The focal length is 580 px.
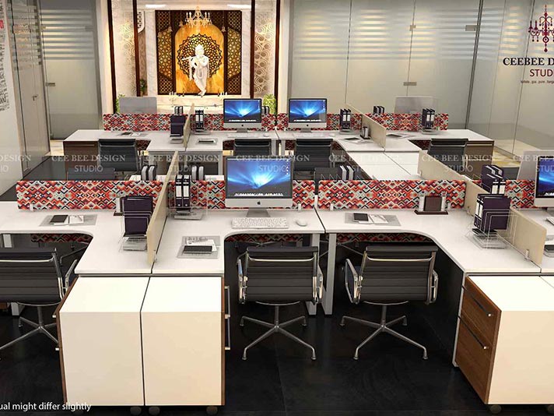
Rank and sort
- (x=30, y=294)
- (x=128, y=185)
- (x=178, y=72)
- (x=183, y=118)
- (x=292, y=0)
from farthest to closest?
1. (x=178, y=72)
2. (x=292, y=0)
3. (x=183, y=118)
4. (x=128, y=185)
5. (x=30, y=294)

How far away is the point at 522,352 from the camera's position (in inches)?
144

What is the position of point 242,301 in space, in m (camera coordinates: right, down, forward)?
(-0.25, 0.66, 4.16)

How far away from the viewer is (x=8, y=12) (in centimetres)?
838

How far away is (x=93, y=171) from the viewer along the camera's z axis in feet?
19.9

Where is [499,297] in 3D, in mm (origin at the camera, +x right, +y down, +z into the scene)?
(1445, 583, 3751)

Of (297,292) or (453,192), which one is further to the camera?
(453,192)

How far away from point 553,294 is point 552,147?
6749 millimetres

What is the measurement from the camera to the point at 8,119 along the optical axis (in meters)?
8.30

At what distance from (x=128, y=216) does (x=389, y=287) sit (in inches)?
80.6

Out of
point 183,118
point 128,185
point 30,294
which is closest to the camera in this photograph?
point 30,294

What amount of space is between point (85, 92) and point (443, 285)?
29.1ft

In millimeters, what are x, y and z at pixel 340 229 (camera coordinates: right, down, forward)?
(524, 177, 4801)

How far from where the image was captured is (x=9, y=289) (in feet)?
13.4

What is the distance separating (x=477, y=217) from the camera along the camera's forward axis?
472 cm

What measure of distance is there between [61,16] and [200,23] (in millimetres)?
3065

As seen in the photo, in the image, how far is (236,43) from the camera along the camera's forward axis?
1320 centimetres

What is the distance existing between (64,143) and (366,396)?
616cm

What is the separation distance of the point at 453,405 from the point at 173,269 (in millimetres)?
2102

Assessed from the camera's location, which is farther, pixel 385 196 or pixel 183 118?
pixel 183 118

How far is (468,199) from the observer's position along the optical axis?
5.27m

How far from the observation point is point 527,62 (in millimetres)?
10444

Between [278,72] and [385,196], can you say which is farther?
[278,72]
